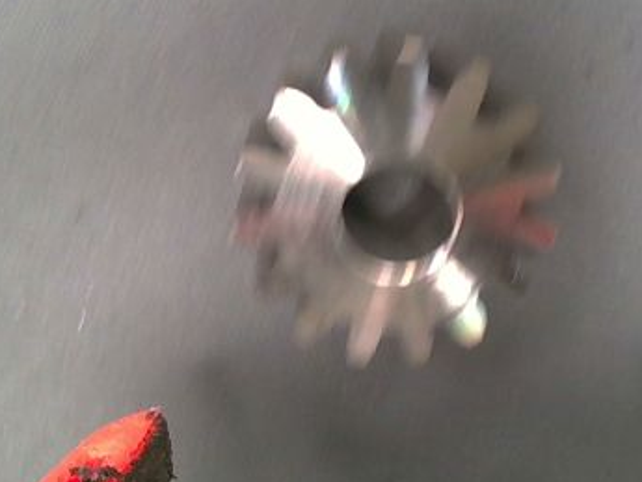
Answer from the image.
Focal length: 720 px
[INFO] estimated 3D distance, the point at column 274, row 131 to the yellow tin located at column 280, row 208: yellow tin not visible
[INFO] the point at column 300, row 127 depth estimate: 0.095 meters
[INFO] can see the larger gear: true
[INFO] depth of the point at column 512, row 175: 0.101 meters
